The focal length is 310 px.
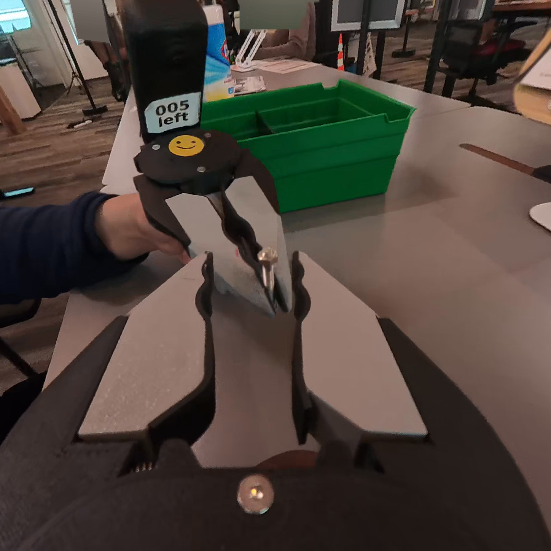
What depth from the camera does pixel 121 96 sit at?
4053 mm

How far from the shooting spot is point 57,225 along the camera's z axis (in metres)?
0.290

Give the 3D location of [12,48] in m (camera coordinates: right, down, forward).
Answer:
(-4.170, -3.583, 4.632)

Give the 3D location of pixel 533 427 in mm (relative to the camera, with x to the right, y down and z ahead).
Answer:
(152, 91, 192)

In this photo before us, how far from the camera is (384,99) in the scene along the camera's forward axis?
0.395 meters

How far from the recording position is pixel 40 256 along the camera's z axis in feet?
0.939

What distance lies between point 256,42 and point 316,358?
1.570m

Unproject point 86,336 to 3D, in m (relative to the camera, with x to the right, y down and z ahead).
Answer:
(-0.172, 0.056, 0.264)

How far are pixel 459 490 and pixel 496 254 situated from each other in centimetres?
31.9

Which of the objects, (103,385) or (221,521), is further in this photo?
(103,385)

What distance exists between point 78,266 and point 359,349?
30.7 cm

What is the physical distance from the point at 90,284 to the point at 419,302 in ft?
1.061

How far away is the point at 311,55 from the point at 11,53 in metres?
5.612

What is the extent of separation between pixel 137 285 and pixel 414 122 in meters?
0.596

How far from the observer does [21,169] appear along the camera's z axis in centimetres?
297.6

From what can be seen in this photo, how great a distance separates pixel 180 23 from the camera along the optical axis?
0.162m

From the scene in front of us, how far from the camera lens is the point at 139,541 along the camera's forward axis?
0.138ft

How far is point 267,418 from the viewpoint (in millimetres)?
203

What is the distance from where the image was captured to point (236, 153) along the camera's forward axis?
223 millimetres
